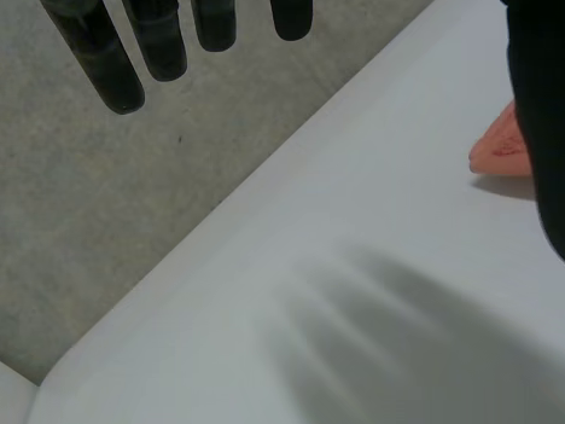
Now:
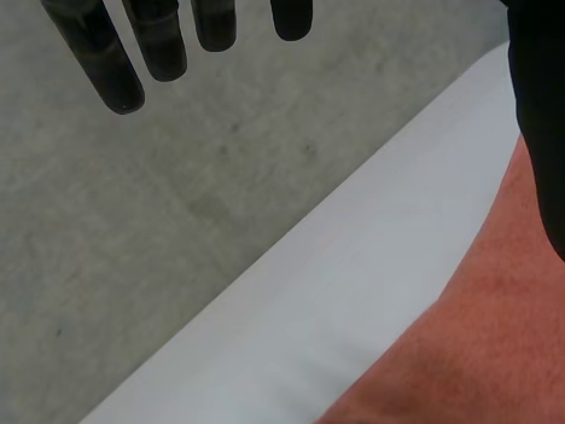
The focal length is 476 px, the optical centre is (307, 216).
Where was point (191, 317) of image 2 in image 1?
[294, 129]
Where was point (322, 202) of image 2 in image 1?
[419, 16]
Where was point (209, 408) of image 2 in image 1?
[334, 181]
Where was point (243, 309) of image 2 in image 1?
[349, 112]
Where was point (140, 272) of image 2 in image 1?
[247, 84]
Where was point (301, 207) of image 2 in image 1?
[397, 21]
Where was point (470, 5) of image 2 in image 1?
out of view
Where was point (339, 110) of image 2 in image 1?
out of view
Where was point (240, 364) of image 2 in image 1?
[358, 147]
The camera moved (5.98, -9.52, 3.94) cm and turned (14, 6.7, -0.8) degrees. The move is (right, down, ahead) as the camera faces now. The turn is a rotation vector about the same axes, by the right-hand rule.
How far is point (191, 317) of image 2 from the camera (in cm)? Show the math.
Same point in image 1: (294, 129)
Lens distortion: small
With the camera's turn undone = (294, 129) rotated by (-14, -6.7, 0.8) degrees = (239, 246)
Disparity in y = 246 − 317 = -71 px
Pixels from centre = 246 − 216 = 30 px
Depth = (focal length × move down − pixels from centre × move ahead) ÷ disparity = (476 × (-9.52) − 30 × 3.94) ÷ (-71) = (-4531.52 − 118.2) ÷ (-71) = -4649.72 ÷ (-71) = 65.5 cm
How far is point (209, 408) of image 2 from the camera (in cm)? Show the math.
Same point in image 1: (334, 181)
Lens distortion: small
With the camera's turn undone = (334, 181) rotated by (-14, -6.7, 0.8) degrees = (278, 298)
Disparity in y = 298 − 408 = -110 px
Pixels from centre = 298 − 216 = 82 px
Depth = (focal length × move down − pixels from centre × move ahead) ÷ disparity = (476 × (-9.52) − 82 × 3.94) ÷ (-110) = (-4531.52 − 323.08) ÷ (-110) = -4854.6 ÷ (-110) = 44.1 cm
